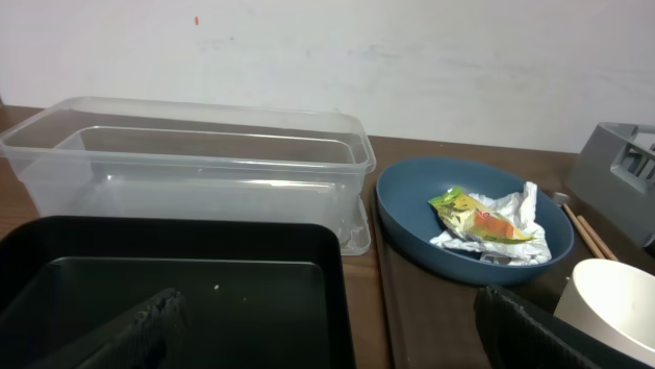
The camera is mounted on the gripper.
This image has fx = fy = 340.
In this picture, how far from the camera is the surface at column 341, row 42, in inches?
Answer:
21.2 in
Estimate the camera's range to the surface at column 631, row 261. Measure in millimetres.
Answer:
371 mm
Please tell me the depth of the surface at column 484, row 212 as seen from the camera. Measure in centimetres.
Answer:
37.2 cm
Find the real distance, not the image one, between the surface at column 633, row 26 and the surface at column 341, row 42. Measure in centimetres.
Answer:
45.9 cm
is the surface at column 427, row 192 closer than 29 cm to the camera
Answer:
No
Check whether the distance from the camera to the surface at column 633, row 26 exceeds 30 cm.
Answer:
Yes
